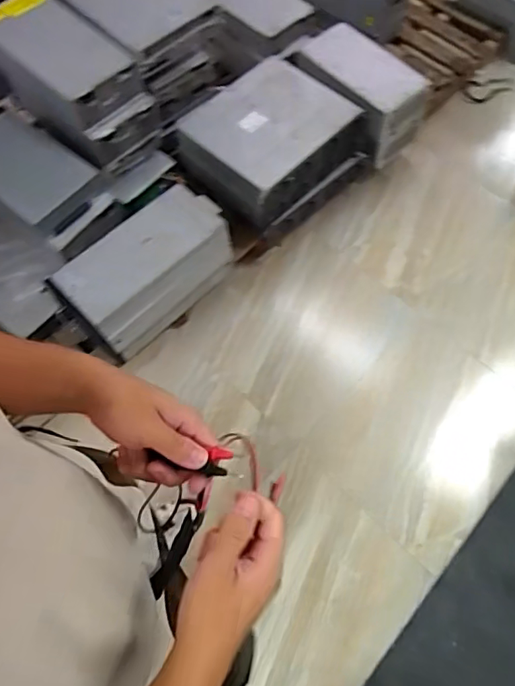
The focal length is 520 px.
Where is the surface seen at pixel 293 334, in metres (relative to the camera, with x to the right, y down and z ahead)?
(0.123, -0.032, 1.734)

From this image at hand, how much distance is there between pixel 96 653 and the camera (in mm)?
390

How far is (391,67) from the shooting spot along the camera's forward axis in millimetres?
1706

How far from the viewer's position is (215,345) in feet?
5.599

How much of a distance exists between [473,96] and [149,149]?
1.383 metres

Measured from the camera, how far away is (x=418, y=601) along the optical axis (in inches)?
53.59

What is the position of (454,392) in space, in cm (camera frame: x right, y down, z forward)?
(63.0, 15.6, 162.8)

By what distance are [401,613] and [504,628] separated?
263mm

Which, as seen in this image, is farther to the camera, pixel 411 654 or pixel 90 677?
pixel 411 654

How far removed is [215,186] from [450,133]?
42.46 inches

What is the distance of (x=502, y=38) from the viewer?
2.056 meters

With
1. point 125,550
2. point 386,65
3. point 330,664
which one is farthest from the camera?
point 386,65

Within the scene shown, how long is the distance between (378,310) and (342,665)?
1036 mm

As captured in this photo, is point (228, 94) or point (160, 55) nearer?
point (160, 55)

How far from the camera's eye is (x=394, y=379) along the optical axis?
1664 mm

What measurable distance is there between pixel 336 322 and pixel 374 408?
12.70 inches

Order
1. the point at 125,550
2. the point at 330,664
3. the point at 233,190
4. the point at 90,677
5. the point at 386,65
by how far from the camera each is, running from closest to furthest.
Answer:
the point at 90,677 < the point at 125,550 < the point at 330,664 < the point at 233,190 < the point at 386,65

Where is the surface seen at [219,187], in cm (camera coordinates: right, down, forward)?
(-11.3, -48.3, 158.8)

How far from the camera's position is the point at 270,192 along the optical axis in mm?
1488

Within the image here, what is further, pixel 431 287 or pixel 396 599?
pixel 431 287

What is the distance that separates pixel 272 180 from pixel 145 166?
45.2 centimetres

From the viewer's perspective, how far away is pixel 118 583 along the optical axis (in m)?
0.444

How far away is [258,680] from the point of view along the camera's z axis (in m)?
1.310
